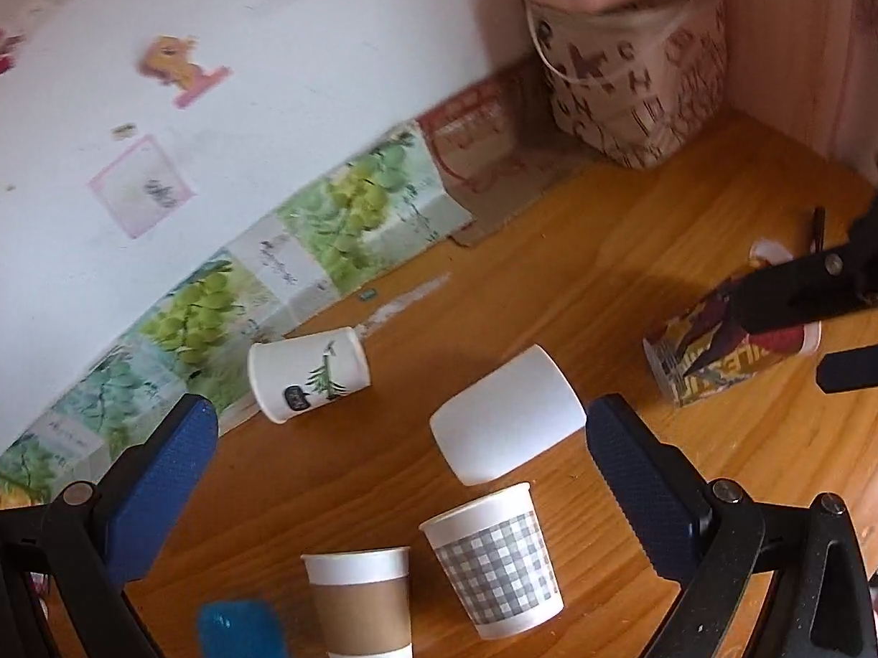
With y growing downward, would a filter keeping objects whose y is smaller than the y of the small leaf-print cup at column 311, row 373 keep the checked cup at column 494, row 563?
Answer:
No
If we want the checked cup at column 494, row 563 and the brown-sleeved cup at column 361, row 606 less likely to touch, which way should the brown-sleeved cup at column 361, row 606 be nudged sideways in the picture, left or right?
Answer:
Left
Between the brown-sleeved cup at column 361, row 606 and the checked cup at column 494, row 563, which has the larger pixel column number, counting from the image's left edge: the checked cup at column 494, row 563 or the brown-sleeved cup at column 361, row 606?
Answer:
The checked cup
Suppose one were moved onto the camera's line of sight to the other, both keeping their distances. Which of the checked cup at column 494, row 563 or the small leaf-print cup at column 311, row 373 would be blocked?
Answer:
The small leaf-print cup
